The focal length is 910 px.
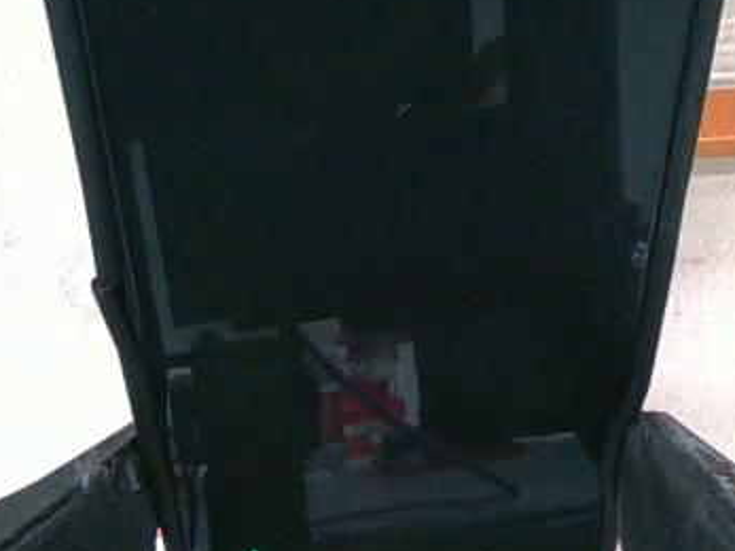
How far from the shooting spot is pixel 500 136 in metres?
0.106

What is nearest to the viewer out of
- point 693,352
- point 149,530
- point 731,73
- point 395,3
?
point 395,3

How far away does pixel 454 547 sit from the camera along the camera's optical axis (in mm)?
146

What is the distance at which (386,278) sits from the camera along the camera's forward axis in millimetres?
119

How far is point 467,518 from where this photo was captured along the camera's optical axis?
0.143 meters

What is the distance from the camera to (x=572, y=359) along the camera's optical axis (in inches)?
5.03

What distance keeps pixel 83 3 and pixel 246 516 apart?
0.264 ft

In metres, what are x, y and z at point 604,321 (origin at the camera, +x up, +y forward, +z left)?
(-0.006, 0.123, -0.033)

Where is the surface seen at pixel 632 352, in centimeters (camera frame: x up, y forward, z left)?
(-1.1, 12.7, -3.8)

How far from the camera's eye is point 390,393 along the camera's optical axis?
13.1cm

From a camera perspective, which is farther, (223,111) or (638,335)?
(638,335)

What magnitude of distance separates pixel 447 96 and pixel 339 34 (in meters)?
0.014

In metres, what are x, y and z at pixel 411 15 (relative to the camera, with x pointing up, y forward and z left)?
(0.028, 0.097, -0.005)

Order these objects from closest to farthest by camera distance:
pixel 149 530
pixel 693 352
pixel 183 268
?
pixel 183 268 < pixel 149 530 < pixel 693 352

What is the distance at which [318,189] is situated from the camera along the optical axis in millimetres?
110

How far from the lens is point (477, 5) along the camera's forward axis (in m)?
0.097

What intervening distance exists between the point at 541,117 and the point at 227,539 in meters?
0.083

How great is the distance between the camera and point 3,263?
0.887 ft

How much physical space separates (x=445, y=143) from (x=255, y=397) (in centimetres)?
4.8

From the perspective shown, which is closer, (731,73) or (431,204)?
(431,204)

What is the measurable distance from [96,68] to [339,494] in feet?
0.239

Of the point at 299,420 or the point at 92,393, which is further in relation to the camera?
the point at 92,393
